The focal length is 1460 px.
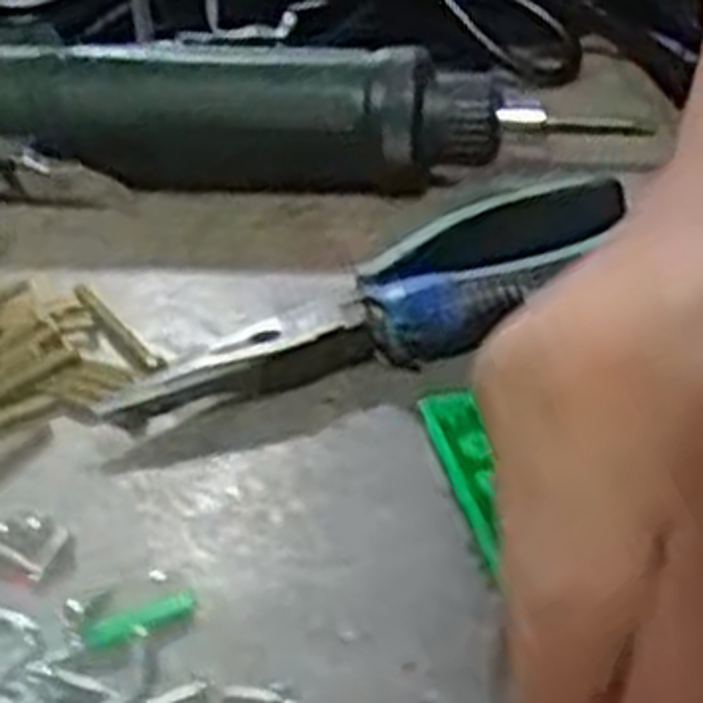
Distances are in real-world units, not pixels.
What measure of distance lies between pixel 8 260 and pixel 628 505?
29.3 centimetres

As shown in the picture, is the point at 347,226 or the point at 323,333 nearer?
the point at 323,333

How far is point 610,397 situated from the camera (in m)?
0.176

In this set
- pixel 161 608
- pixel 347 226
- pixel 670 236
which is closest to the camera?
pixel 670 236

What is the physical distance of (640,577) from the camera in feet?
0.555

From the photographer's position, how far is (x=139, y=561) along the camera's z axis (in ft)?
0.989

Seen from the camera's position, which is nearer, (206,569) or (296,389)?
(206,569)

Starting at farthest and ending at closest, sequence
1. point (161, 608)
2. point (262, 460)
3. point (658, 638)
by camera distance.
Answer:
point (262, 460) > point (161, 608) > point (658, 638)

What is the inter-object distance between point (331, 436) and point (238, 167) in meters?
0.145

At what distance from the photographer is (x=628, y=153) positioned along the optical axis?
450mm

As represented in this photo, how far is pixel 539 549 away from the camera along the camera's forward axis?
18.1 cm

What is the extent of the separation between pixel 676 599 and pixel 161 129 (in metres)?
0.315

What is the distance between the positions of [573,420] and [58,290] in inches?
9.96

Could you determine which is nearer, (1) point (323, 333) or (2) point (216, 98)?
(1) point (323, 333)

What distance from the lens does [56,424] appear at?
348 mm

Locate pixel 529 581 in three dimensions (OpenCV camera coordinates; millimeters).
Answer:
(22, 28, 183)

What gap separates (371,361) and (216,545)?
7.4cm

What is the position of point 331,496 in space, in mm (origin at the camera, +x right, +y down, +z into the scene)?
(-4, 31, 315)

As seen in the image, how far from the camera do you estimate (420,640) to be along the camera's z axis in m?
0.279

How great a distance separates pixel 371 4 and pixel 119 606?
0.321 meters

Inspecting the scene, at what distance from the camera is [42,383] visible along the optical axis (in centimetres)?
36.1

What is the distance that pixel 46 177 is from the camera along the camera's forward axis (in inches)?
17.79

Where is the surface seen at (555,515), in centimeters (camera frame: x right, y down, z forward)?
(2.5, 2.0, 17.9)
